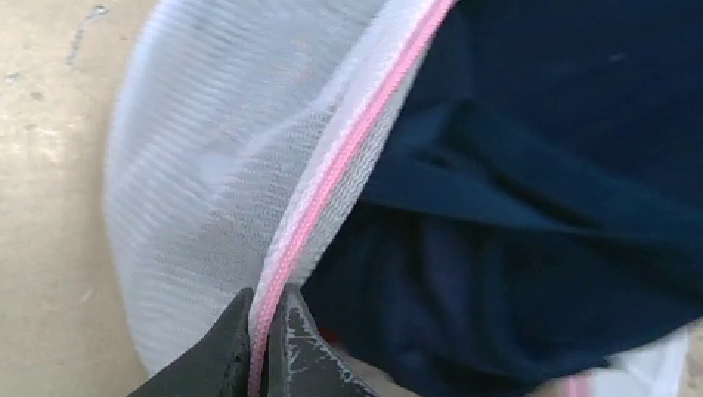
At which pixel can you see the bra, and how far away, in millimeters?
(671, 52), 148 millimeters

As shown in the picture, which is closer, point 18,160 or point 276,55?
point 276,55

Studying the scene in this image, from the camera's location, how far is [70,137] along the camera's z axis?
0.678ft

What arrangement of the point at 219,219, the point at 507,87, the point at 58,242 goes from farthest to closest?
the point at 58,242
the point at 507,87
the point at 219,219

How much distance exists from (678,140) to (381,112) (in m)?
0.070

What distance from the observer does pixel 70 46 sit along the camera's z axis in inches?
8.52

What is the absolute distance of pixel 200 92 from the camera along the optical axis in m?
0.160

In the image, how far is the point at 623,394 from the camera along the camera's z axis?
29.0 cm

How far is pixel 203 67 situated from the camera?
6.33 inches

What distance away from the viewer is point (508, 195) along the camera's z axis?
157 millimetres

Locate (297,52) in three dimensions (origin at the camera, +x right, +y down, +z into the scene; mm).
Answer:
(-13, -35, 150)

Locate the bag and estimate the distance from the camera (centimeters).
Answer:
(216, 140), 15.2 centimeters

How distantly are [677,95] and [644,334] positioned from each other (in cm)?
5.4

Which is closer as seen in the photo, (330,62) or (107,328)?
(330,62)

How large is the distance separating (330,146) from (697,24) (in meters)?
0.087

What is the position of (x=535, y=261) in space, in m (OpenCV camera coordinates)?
(0.043, 0.015, 0.153)

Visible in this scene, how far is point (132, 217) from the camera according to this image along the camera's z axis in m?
0.165

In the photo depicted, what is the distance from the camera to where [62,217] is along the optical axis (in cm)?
19.8
